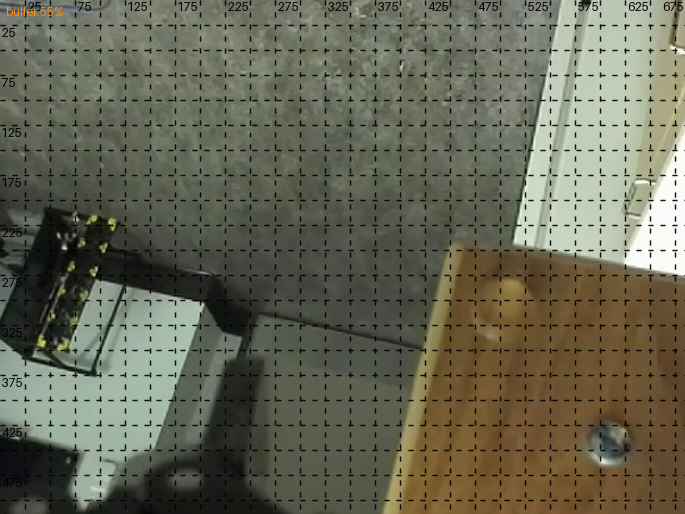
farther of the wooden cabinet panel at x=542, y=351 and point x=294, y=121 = point x=294, y=121
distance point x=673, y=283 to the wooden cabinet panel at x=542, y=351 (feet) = 0.1
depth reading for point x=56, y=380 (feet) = 11.1
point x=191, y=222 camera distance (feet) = 10.8
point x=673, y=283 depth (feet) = 0.6
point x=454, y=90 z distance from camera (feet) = 7.0
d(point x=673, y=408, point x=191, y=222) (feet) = 10.4
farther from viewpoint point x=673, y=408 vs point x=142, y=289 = point x=142, y=289
